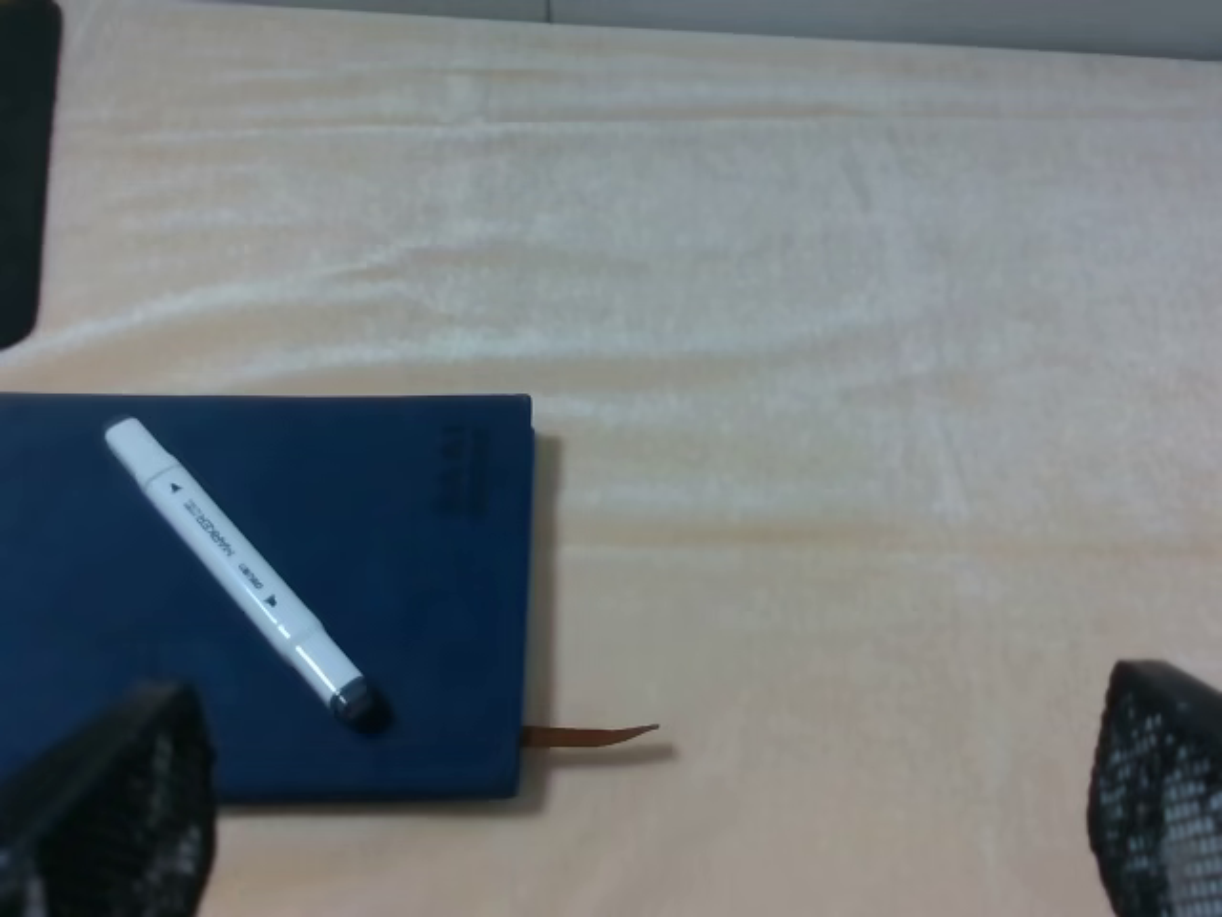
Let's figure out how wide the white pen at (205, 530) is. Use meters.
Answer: 0.014 meters
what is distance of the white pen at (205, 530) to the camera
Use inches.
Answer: 15.4 inches
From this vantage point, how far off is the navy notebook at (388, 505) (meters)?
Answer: 0.416 meters
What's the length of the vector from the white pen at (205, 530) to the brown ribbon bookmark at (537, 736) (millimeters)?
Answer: 131 millimeters
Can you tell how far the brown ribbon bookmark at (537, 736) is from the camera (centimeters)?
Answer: 37.2 centimeters
